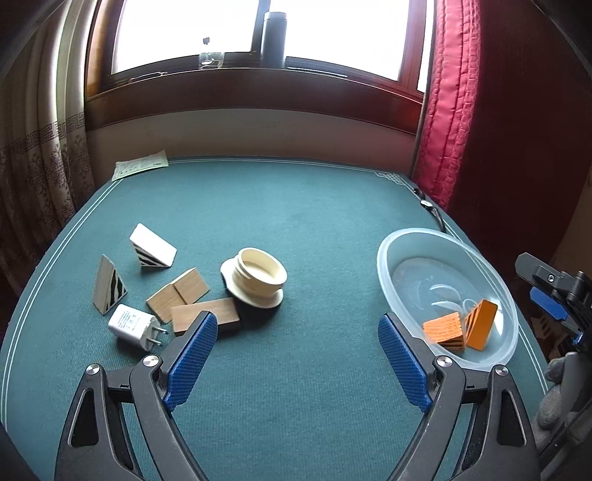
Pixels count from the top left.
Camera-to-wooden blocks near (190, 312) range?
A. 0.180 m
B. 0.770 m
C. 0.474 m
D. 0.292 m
A

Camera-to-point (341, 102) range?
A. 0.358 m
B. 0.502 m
B

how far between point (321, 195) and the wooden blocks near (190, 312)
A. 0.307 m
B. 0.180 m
A

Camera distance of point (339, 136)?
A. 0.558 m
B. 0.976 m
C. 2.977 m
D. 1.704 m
A

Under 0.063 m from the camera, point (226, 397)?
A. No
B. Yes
A

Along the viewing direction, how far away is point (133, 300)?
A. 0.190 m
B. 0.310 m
A

